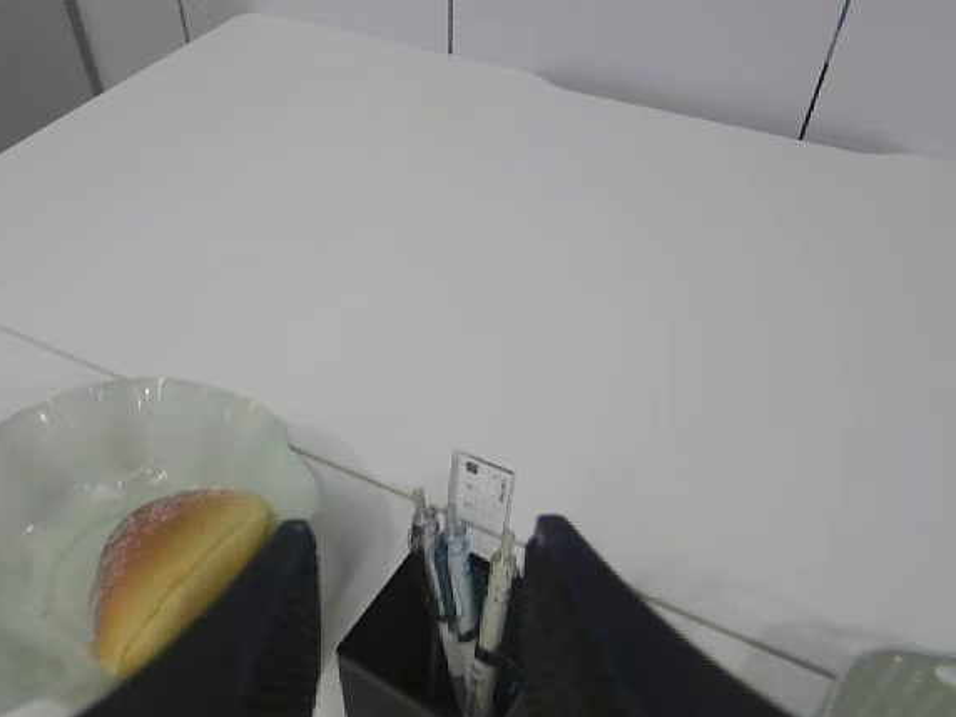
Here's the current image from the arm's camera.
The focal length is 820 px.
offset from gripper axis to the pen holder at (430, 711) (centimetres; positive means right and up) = +0.7, -18.4
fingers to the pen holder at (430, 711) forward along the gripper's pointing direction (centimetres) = 14.0
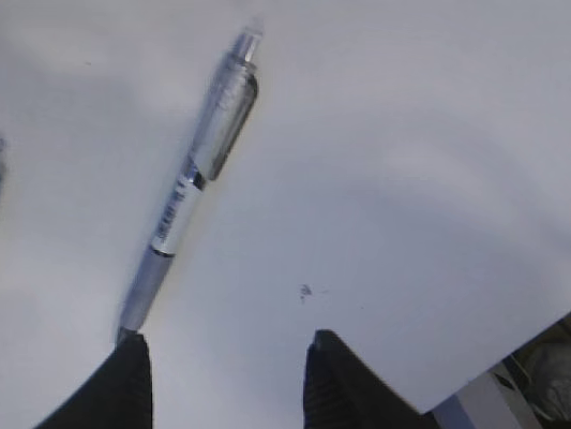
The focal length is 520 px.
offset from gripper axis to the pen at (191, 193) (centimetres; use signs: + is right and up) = -1.2, +0.2
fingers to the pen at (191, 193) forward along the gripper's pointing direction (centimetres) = 10.0
